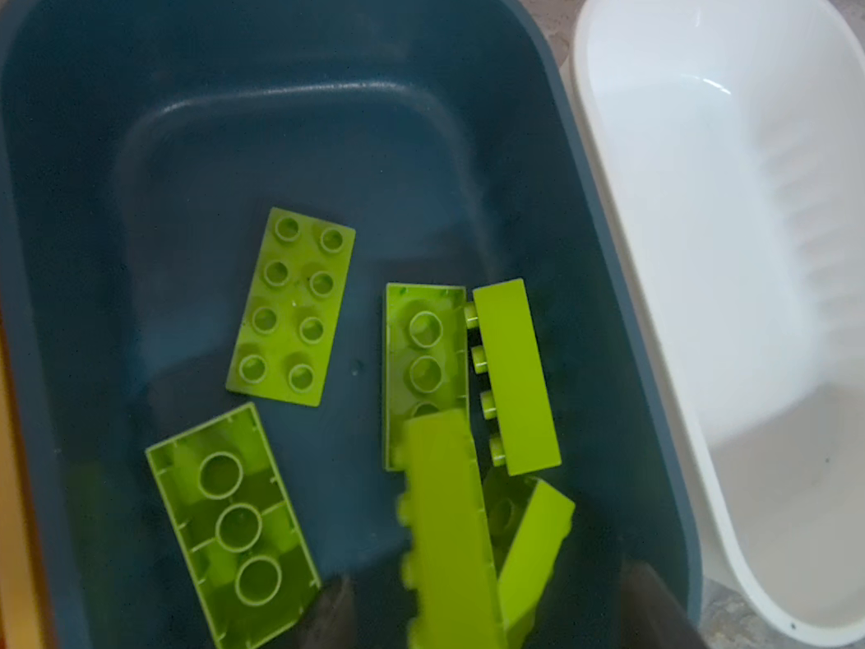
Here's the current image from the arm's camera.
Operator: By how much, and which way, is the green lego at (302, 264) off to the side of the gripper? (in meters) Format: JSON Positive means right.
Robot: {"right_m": -0.068}
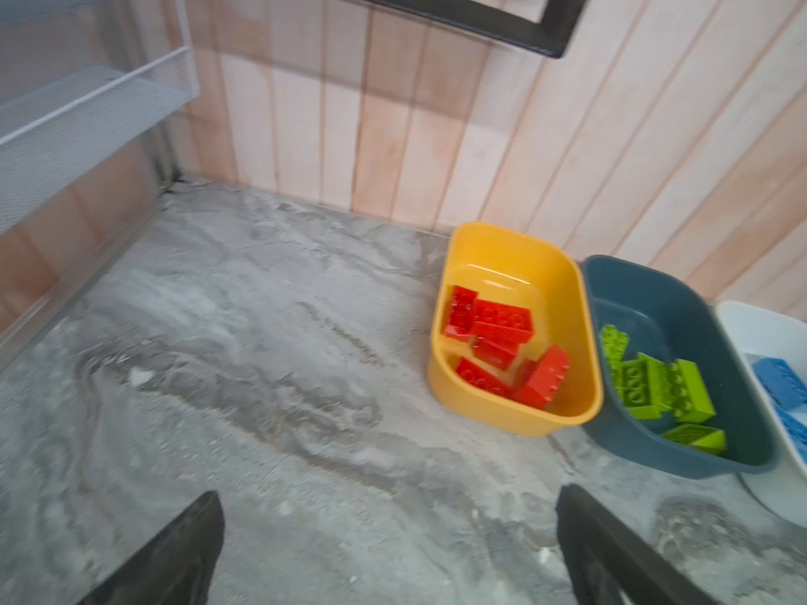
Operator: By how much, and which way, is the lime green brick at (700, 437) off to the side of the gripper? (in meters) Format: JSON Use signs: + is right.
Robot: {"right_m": 0.309}
